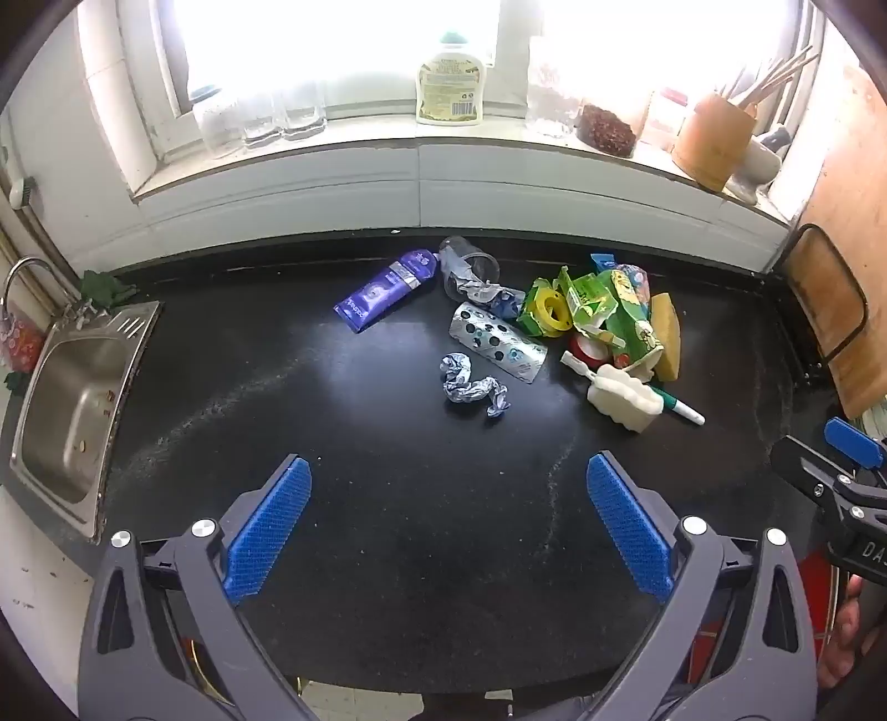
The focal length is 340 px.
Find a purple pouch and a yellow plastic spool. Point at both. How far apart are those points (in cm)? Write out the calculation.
Purple pouch: pixel (417, 266), depth ≈ 42.1 cm
Yellow plastic spool: pixel (549, 309), depth ≈ 39.2 cm
Difference in the image plane ≈ 17.1 cm
Depth difference = 42.1 - 39.2 = 2.9 cm
Total distance = √(difference in the image plane² + depth difference²) = √(17.1² + 2.9²) = 17.3 cm
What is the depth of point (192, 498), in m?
0.274
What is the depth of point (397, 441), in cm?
32.6
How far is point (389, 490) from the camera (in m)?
0.300
